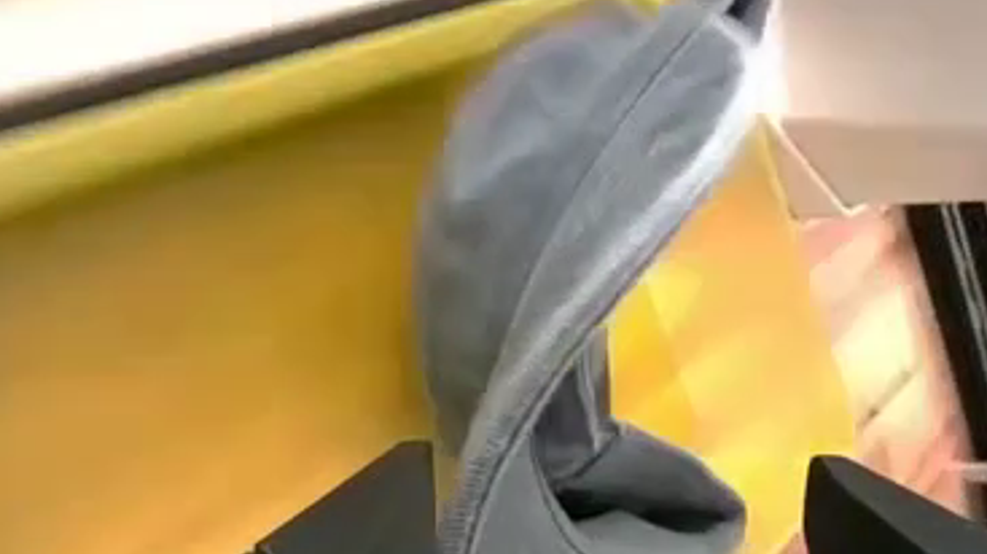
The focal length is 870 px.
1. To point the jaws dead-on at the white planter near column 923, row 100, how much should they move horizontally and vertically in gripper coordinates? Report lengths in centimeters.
Shift 11.9cm to the right and 3.1cm up.
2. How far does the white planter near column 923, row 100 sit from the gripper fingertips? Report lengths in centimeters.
The gap is 27.3cm.
